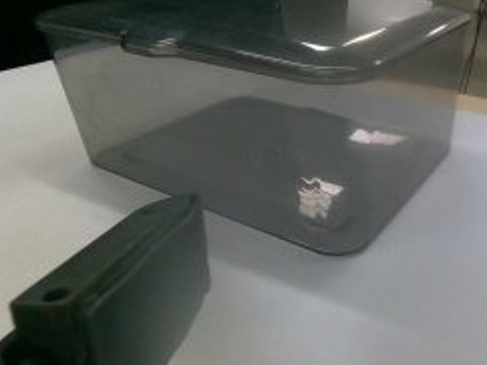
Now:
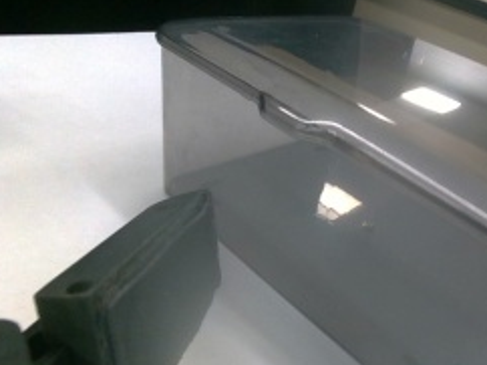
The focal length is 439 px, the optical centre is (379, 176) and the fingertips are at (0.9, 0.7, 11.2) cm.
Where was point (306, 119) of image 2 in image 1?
[155, 42]
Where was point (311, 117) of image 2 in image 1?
[158, 39]
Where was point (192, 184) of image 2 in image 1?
[117, 154]
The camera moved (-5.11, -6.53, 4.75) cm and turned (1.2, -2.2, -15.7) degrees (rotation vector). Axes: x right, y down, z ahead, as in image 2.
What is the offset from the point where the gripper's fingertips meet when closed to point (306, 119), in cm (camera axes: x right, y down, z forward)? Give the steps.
Same point in image 1: (155, 42)
Lens distortion: small
With the camera's turn undone = (155, 42) rotated by (-1.2, 2.2, 15.7) degrees = (219, 2)
Disparity in y = 2 - 119 = -117 px
Pixels from centre = 2 - 176 = -174 px
Depth = (focal length × move down - pixels from centre × move ahead) / disparity = (439 × (-6.53) - (-174) × 4.75) / (-117) = (-2866.67 - (-826.5)) / (-117) = -2040.17 / (-117) = 17.4 cm
Right of the camera = (x - centre x) × depth / focal length = (306 - 379) × 17.4 / 439 = -2.9 cm
Down from the camera = (y - centre y) × depth / focal length = (119 - 176) × 17.4 / 439 = -2.3 cm
Offset = (right, down, depth) - fingertips = (-2.9, -2.3, 17.4) - (0.9, 0.7, 11.2) = (-3.8, -3.0, 6.2) cm
Between the fingers? no
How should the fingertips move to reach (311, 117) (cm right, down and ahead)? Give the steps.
Same point in image 1: (158, 39)
Lens distortion: small
With the camera's turn undone = (158, 39) rotated by (-1.2, 2.2, 15.7) degrees = (223, 0)
Disparity in y = 0 - 117 = -117 px
Pixels from centre = 0 - 176 = -176 px
Depth = (focal length × move down - pixels from centre × move ahead) / disparity = (439 × (-6.53) - (-176) × 4.75) / (-117) = (-2866.67 - (-836)) / (-117) = -2030.67 / (-117) = 17.4 cm
Right of the camera = (x - centre x) × depth / focal length = (311 - 379) × 17.4 / 439 = -2.7 cm
Down from the camera = (y - centre y) × depth / focal length = (117 - 176) × 17.4 / 439 = -2.3 cm
Offset = (right, down, depth) - fingertips = (-2.7, -2.3, 17.4) - (0.9, 0.7, 11.2) = (-3.6, -3.0, 6.2) cm
Between the fingers? no
